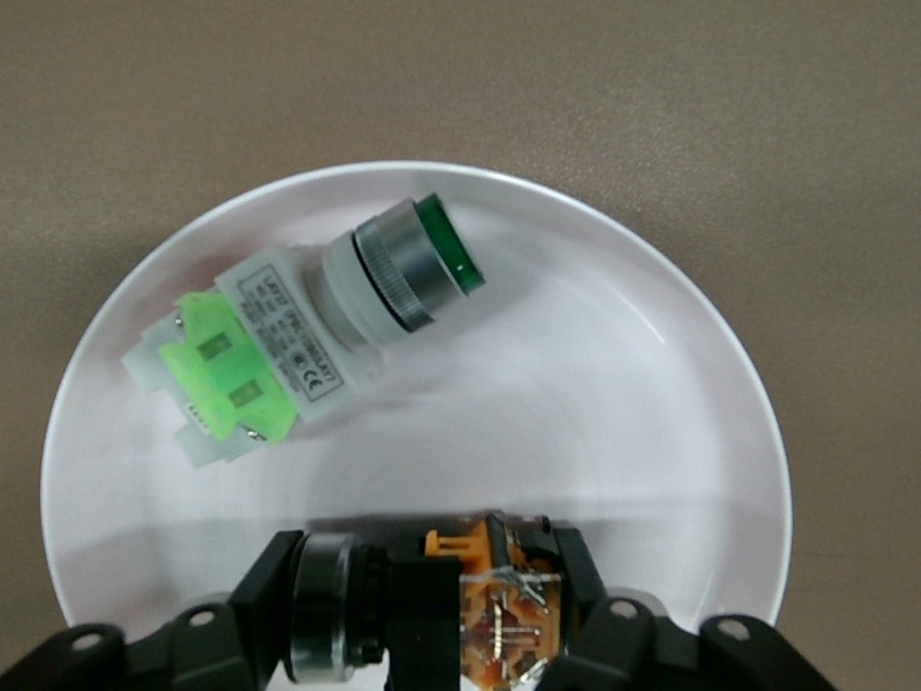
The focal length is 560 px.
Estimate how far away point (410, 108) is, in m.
0.134
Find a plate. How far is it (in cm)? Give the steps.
Location: (586, 395)
Opposite edges: (55, 403), (764, 392)
Size in pixels = √((764 − 55)² + (403 − 392)²) = 709 px
Physical size ≈ 16.6 cm
Distance = focal length × physical size ÷ size in pixels = 560 × 16.6 ÷ 709 = 13.1 cm
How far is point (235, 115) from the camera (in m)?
0.136
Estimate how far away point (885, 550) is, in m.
0.152
